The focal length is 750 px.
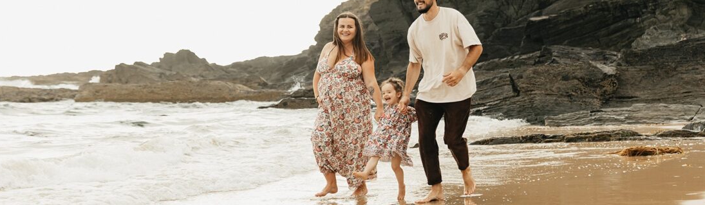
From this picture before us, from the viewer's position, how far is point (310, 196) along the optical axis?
5963mm

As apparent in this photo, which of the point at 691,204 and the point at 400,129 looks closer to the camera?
the point at 691,204

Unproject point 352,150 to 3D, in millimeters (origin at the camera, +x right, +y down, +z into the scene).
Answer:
(0, 386, 6043)

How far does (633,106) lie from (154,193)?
13.7 m

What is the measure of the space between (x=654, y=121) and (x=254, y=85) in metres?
44.5

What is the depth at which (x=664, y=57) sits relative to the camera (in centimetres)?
2003

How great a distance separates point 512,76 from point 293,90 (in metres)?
33.4

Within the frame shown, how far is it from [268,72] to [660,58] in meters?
54.2

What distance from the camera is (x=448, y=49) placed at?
486 cm

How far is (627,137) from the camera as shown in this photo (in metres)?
9.85

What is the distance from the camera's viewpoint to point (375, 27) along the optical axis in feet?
187

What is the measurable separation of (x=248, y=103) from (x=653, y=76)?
82.9 feet

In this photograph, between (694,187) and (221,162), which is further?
(221,162)

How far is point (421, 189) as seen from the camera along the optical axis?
5860 millimetres

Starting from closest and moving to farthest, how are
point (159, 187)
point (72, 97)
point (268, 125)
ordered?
point (159, 187) < point (268, 125) < point (72, 97)

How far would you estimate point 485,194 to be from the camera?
5281 mm

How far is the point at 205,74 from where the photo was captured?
7383 cm

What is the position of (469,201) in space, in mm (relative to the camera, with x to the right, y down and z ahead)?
(780, 660, 4975)

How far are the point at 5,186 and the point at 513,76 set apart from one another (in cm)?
1585

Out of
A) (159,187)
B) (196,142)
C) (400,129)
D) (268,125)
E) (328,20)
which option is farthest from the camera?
(328,20)

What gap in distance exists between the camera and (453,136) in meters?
5.00

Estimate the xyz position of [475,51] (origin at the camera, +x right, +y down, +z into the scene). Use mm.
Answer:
(789, -326, 4791)

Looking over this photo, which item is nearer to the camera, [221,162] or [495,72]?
[221,162]
